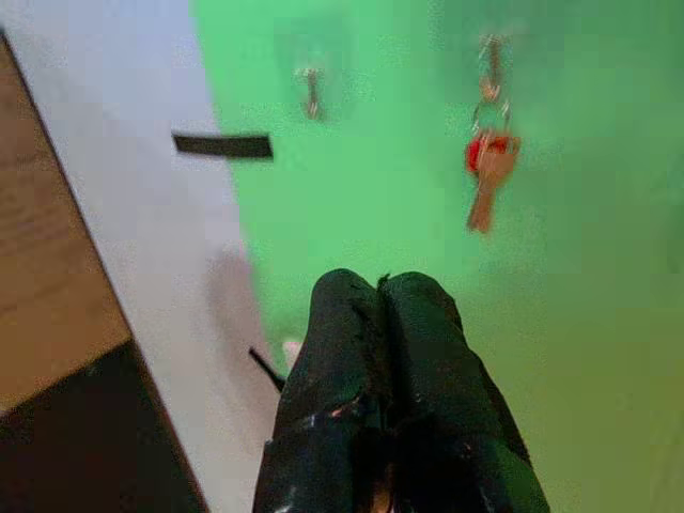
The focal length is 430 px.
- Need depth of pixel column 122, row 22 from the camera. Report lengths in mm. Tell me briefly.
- The range from the camera to pixel column 122, row 22 is 348 millimeters.
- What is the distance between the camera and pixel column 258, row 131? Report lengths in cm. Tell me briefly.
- The estimated depth of pixel column 258, row 131 from the camera is 30.2 centimeters.
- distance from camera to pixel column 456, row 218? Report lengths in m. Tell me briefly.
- The depth of pixel column 456, row 218 is 0.237 meters.
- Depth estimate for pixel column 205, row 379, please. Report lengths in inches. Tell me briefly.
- The depth of pixel column 205, row 379 is 21.6 inches.
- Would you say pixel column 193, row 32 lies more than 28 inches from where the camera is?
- no
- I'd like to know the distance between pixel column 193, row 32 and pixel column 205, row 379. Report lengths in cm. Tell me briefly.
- The estimated distance from pixel column 205, row 379 to pixel column 193, row 32 is 41.1 centimeters.
